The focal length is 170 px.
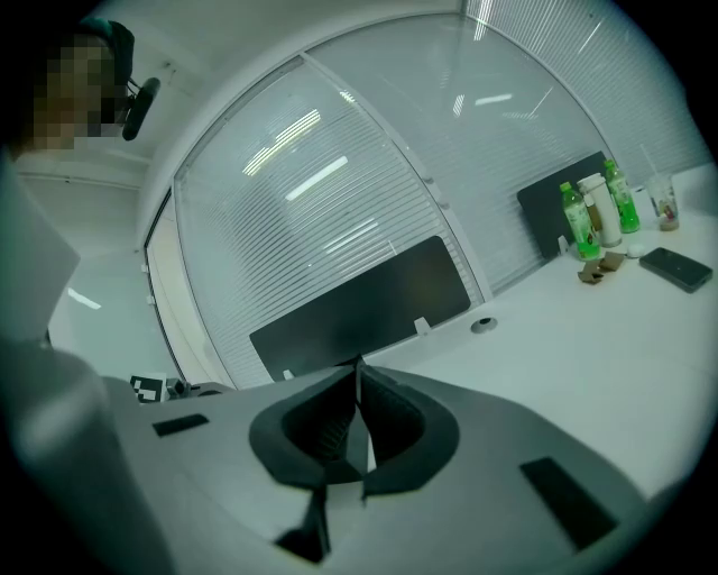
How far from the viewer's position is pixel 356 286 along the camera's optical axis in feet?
1.672

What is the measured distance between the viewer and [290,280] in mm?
599

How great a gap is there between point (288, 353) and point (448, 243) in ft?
2.180

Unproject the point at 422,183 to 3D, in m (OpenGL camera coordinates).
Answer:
(0.201, 0.316, -0.466)

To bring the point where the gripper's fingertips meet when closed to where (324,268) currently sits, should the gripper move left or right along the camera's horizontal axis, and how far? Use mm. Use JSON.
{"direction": "left", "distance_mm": 106}

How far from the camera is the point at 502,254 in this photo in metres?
0.428

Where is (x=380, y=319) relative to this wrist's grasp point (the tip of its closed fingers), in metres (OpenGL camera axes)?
(0.076, -0.052, -0.397)

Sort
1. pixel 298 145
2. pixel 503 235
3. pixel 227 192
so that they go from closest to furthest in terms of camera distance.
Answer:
pixel 503 235 → pixel 298 145 → pixel 227 192

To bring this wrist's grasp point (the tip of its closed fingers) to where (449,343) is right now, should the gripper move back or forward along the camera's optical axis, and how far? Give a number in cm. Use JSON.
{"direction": "forward", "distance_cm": 26.5}

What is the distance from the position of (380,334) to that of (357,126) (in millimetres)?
738

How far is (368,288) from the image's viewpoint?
50.2 centimetres

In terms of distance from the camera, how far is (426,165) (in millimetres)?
451

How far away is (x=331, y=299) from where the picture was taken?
0.530 m

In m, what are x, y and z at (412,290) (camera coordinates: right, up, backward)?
(0.156, -0.016, -0.476)

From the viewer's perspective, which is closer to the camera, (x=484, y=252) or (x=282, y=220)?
(x=484, y=252)

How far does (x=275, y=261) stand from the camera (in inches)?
23.93

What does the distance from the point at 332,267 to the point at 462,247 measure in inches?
16.29

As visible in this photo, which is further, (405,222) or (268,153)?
(268,153)

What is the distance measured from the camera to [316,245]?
56.4 centimetres

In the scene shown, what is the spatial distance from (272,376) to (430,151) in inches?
40.82

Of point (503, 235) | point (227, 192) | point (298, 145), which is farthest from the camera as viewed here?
point (227, 192)

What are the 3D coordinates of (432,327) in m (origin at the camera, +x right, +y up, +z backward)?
(0.222, -0.127, -0.473)

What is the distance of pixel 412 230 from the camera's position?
489 millimetres

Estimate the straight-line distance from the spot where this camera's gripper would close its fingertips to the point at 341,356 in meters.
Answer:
0.480

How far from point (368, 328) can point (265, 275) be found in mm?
449

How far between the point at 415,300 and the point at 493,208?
1.264 feet

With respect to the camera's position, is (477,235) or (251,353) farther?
(251,353)
